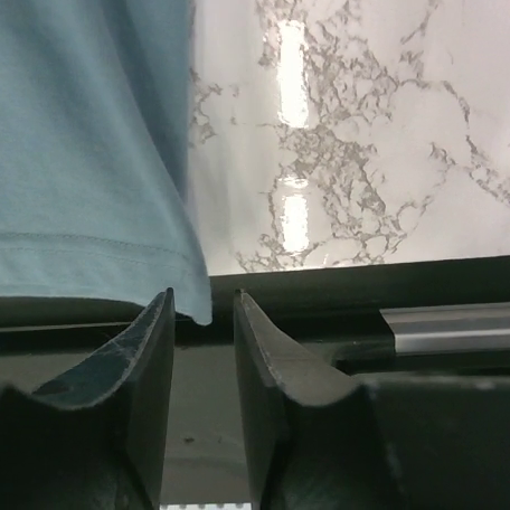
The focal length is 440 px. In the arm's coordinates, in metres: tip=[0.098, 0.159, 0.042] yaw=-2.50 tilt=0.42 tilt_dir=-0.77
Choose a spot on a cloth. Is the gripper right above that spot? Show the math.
Cloth: pixel (20, 98)
Where the gripper would land: (207, 268)
Offset right in the picture ≈ -0.064 m
Offset up in the picture ≈ 0.063 m
Picture right, in the arm's axes = (cos(yaw), sin(yaw)) = (cos(-2.50), sin(-2.50)) = (-0.801, -0.598)
Picture up, in the arm's axes = (-sin(yaw), cos(yaw)) = (0.598, -0.801)
Move = offset right · picture right + offset up · picture up = -0.064 · (-0.801, -0.598) + 0.063 · (0.598, -0.801) = (0.089, -0.012) m
New position = tip + move = (0.098, 0.159) + (0.089, -0.012) = (0.187, 0.147) m
Length of the move = √(0.089² + (-0.012)²) = 0.090 m
Lined up (within 0.02 m)? 0.090 ≥ 0.02, so no
